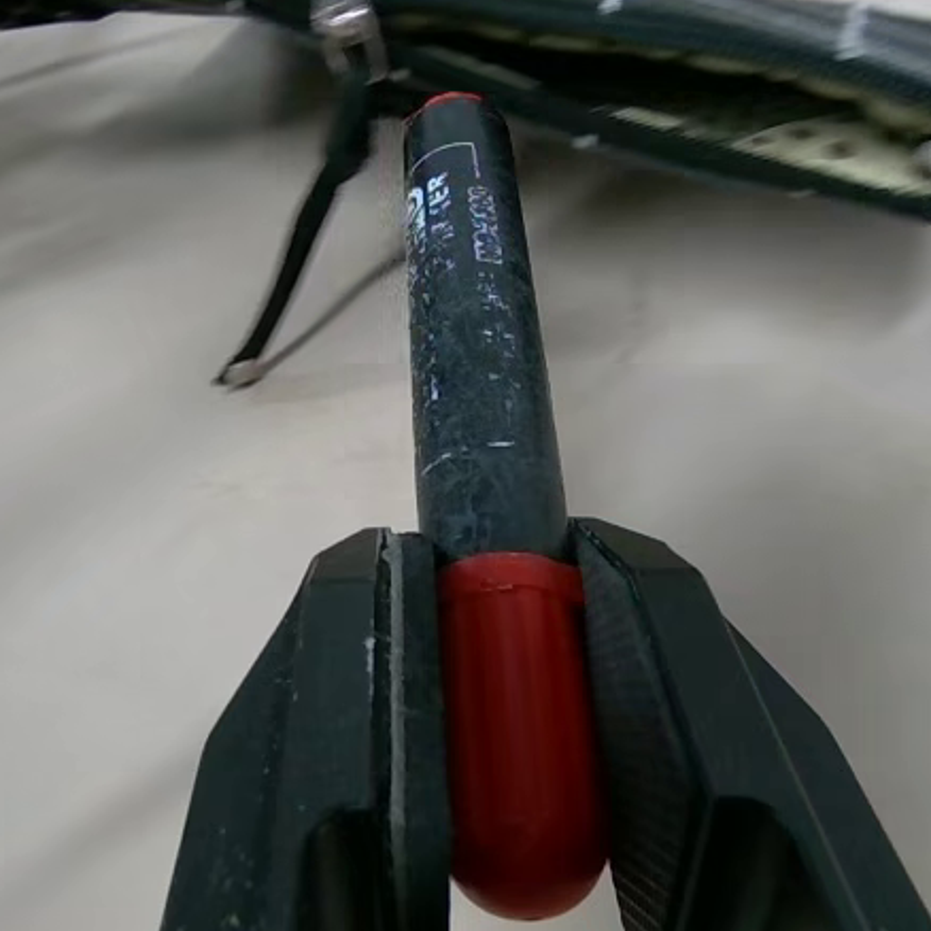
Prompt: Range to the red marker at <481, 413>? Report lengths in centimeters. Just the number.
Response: 9.7

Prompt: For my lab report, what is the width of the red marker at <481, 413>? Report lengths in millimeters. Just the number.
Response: 16

